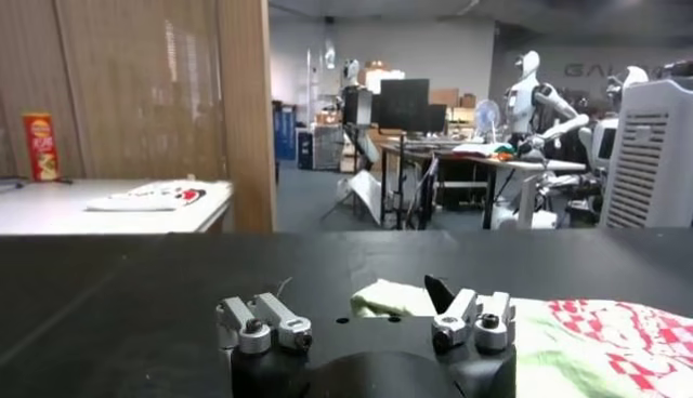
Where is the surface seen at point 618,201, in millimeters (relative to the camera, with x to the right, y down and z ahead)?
(1102, 8, 1429)

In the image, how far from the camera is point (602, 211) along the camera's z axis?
60.20 inches

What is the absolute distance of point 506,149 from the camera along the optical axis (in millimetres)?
1939

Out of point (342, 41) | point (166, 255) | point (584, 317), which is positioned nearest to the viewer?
point (584, 317)

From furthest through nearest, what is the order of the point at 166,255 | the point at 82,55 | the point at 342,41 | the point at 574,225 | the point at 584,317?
the point at 342,41 → the point at 574,225 → the point at 82,55 → the point at 166,255 → the point at 584,317

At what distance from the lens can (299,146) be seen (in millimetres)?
6932

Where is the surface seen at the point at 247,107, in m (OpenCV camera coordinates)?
(-0.317, -0.293, 1.132)

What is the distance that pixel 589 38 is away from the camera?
22.907 ft

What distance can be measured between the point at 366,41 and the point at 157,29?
255.18 inches

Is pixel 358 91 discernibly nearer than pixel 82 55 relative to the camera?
No

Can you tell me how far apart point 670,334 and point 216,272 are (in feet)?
1.63

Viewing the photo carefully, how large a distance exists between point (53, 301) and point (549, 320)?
53.0cm

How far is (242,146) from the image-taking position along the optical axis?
4.016 ft

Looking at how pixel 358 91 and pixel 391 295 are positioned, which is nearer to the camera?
pixel 391 295

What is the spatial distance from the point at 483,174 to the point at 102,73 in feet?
12.46

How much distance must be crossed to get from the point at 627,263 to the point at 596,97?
8342 mm

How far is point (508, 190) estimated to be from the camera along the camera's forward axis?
11.934 ft

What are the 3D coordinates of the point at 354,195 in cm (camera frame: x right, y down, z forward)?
(7.9, -4.7, 368.0)

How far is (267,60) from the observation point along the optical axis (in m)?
0.98

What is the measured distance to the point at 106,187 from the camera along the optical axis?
1.00 m

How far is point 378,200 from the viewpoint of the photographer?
349.8cm

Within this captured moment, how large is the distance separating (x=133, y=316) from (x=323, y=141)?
6.14 meters

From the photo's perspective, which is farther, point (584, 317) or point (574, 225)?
point (574, 225)
